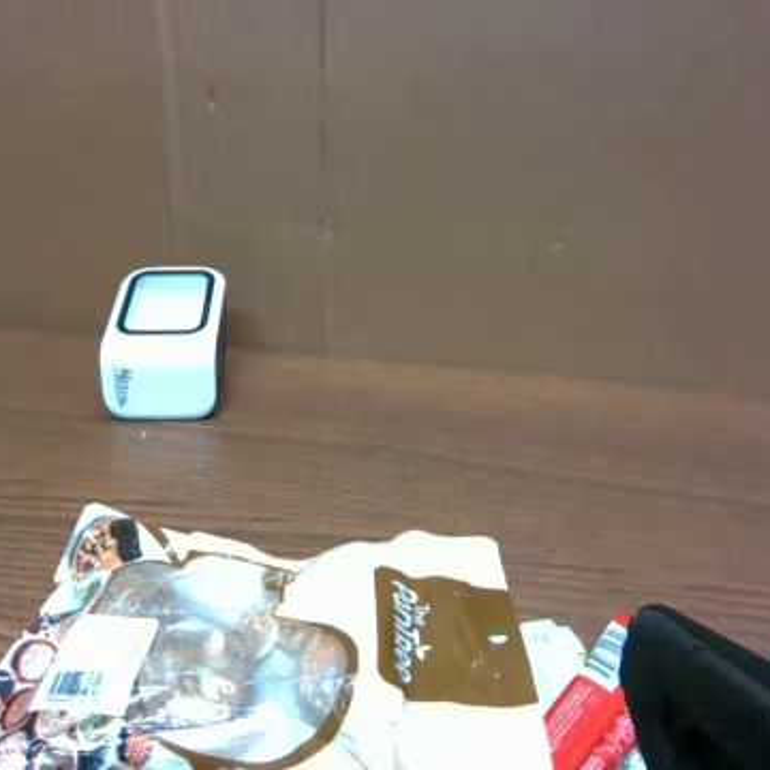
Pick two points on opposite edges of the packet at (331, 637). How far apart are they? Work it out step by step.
Real size ~ 21.9 cm
Edge pixels: (22, 637), (520, 637)
Size in pixels = 520 - 22 = 498 px
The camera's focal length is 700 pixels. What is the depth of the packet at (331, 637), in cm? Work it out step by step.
Distance from the camera = focal length * real size / size in pixels = 700 * 21.9 / 498 = 30.8 cm
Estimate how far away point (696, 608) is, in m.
0.35
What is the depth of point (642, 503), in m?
0.43
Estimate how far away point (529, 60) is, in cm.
51.1
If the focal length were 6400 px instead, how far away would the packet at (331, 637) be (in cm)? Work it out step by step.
Distance from the camera = focal length * real size / size in pixels = 6400 * 21.9 / 498 = 281.4 cm
